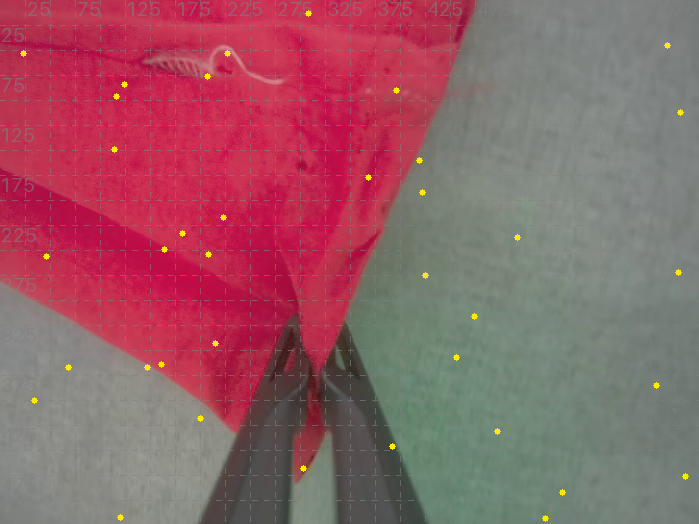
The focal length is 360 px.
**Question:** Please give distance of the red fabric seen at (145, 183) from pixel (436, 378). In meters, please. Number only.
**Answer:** 0.106

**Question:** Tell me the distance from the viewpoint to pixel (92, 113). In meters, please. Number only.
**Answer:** 0.099

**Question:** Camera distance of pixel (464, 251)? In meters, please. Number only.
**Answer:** 0.115

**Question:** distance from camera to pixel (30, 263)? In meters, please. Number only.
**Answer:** 0.101

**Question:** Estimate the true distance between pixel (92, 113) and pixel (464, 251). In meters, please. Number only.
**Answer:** 0.120

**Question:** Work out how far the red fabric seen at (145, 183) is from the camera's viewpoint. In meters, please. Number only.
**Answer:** 0.101

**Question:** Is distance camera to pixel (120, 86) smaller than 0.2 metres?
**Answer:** Yep

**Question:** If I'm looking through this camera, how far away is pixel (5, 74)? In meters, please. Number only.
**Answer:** 0.097

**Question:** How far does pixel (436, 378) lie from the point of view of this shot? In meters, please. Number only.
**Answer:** 0.114

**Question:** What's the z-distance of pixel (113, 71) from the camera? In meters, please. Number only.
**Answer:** 0.099

